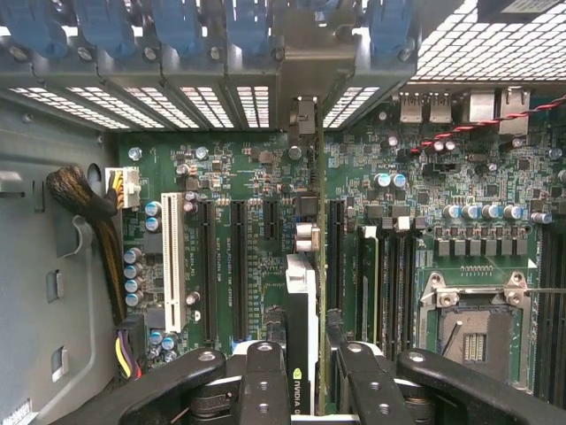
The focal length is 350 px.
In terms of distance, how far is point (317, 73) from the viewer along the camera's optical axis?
11.5cm

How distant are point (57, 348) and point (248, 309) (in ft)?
0.345

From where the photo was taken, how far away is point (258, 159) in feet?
0.718

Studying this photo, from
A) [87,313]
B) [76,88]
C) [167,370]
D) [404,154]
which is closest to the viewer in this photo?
[167,370]

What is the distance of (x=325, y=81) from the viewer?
122mm

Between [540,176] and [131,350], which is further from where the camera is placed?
[540,176]

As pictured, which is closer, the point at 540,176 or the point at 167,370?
the point at 167,370

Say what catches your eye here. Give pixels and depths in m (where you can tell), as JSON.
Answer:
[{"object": "motherboard", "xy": [240, 177], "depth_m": 0.220}, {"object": "gpu", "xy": [302, 293]}, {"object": "empty processor socket", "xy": [473, 328], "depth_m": 0.229}]

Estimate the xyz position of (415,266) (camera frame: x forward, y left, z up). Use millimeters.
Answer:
(224, -86, -32)

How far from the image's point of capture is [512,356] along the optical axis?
233mm

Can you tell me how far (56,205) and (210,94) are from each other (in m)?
0.096

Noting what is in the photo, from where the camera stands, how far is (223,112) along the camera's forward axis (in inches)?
6.44

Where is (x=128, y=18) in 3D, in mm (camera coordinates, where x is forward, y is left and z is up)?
(99, 44, 57)

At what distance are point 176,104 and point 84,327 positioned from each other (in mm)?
132

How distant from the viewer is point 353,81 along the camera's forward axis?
11.8 centimetres

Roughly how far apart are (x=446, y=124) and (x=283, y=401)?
7.98 inches

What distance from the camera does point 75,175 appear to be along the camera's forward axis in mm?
153

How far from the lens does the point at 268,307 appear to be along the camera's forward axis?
0.740 ft
